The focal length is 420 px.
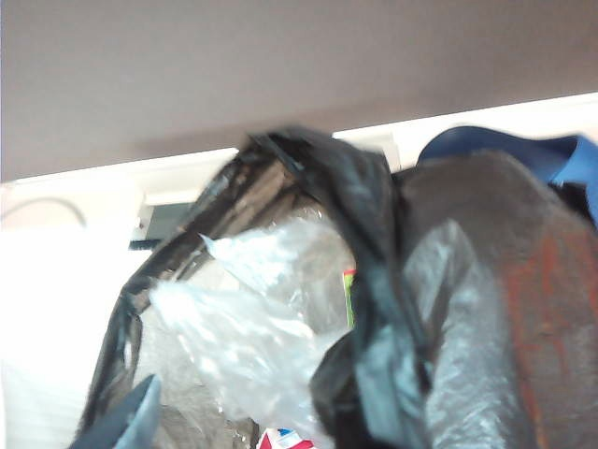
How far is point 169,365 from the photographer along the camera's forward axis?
0.903 ft

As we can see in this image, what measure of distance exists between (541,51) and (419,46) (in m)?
0.106

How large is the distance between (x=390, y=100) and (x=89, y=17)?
303 mm

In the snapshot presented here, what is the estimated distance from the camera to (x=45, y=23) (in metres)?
0.411

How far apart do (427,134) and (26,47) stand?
1.447 ft

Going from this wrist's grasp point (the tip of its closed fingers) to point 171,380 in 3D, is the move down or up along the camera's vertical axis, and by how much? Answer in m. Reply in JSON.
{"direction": "down", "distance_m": 0.063}

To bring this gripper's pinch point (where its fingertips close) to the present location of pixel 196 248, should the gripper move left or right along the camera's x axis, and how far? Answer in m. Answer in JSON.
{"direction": "left", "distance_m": 0.059}

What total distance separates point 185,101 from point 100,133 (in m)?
0.155

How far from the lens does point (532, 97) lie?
425mm

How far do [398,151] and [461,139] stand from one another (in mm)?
75

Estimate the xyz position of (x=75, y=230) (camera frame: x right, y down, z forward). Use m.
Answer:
(-0.354, 0.011, 0.660)

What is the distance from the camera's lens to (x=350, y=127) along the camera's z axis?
49.7 centimetres

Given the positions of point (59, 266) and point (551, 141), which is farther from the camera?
point (59, 266)

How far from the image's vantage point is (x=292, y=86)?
0.449 meters

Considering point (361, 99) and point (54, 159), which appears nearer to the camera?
point (361, 99)

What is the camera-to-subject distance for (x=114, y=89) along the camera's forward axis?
48.5 cm

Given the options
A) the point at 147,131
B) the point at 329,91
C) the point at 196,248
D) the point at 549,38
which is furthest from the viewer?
the point at 147,131

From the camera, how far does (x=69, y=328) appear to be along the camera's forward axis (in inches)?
22.43

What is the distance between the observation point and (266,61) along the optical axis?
421mm

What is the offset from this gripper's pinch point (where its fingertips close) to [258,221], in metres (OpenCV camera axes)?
(-0.021, -0.038, 0.179)

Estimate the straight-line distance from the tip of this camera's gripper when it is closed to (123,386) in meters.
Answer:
0.184

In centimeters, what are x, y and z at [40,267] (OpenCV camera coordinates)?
(-40.2, 6.7, 65.0)

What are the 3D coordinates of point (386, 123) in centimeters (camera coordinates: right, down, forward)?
(9.3, -11.4, 48.4)

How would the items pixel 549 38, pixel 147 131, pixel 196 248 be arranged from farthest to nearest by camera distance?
pixel 147 131 > pixel 549 38 > pixel 196 248

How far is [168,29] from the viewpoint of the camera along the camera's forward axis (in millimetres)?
401

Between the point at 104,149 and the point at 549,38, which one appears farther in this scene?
the point at 104,149

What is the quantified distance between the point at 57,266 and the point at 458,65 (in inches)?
23.71
